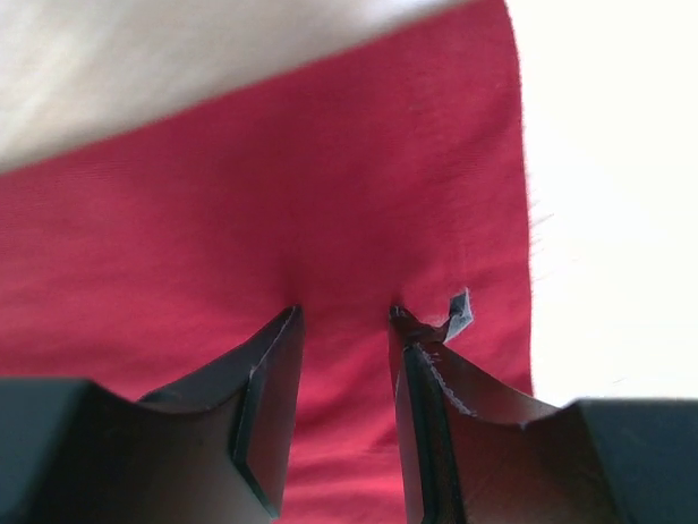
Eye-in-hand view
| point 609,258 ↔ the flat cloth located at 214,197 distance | 12.3 cm |
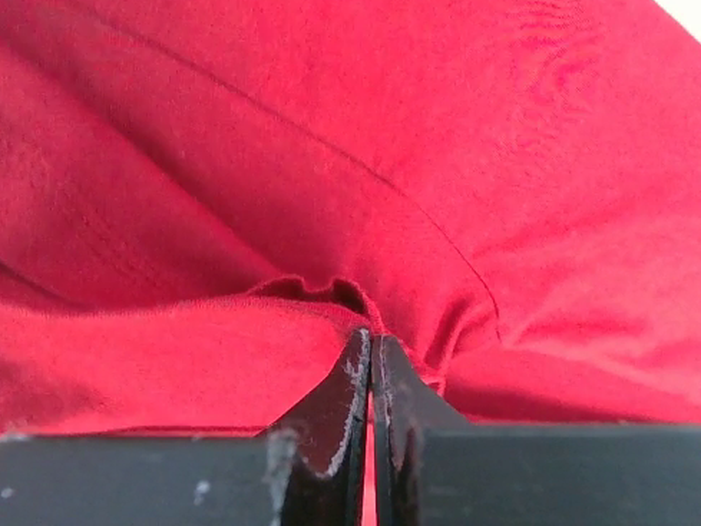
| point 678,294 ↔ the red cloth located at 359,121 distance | 17.9 cm |
